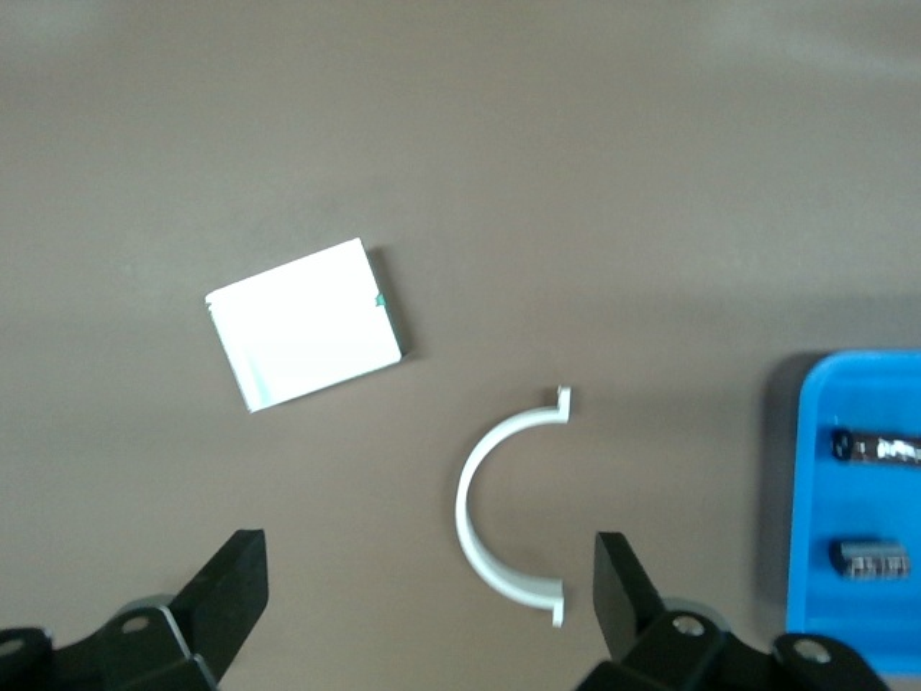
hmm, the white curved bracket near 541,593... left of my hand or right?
Confirmed: right.
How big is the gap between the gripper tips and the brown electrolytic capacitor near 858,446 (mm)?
The fingertips are 415 mm from the brown electrolytic capacitor near 858,446.
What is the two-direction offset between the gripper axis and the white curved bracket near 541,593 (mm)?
Aligning the claw with the white curved bracket near 541,593 in the gripper frame takes 74 mm right and 167 mm down.
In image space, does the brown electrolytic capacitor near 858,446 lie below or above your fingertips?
In the photo, the brown electrolytic capacitor near 858,446 is above the fingertips.
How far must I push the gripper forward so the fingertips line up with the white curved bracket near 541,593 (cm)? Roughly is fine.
29 cm ahead.
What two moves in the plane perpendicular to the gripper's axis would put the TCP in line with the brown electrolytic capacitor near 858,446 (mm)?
Aligning the claw with the brown electrolytic capacitor near 858,446 in the gripper's own frame takes 317 mm right and 36 mm down.
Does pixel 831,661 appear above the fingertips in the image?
No.
